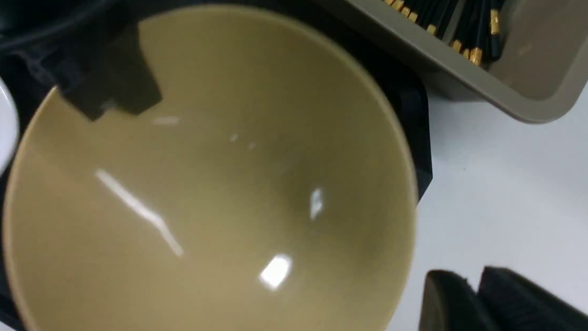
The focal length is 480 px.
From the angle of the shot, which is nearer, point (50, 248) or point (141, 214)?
point (50, 248)

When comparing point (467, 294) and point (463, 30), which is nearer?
point (467, 294)

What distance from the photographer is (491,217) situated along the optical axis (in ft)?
1.254

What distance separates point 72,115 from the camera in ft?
0.914

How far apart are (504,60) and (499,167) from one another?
84 millimetres

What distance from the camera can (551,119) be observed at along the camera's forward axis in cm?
30.0

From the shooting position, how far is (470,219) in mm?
380

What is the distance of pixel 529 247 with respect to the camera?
1.257 feet

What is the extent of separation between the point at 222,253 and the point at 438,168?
0.598 ft

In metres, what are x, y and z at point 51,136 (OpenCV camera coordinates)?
(-0.136, -0.016, 0.272)

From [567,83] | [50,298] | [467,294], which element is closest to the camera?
[467,294]

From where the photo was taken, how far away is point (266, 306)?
0.997 feet

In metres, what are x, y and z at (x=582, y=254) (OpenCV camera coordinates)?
(0.234, 0.072, 0.389)

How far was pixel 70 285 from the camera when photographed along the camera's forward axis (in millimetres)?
267

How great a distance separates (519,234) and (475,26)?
0.170m

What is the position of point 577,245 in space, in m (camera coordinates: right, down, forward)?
(0.230, 0.065, 0.389)

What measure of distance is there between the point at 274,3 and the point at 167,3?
7.9 cm

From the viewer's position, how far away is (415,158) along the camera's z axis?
0.353 metres

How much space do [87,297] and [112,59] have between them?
0.133 meters

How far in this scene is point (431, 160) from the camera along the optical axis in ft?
1.169

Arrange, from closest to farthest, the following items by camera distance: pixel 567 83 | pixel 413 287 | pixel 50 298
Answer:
1. pixel 50 298
2. pixel 567 83
3. pixel 413 287

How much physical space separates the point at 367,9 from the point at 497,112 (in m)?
0.169

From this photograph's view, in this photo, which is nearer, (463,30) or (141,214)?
(141,214)
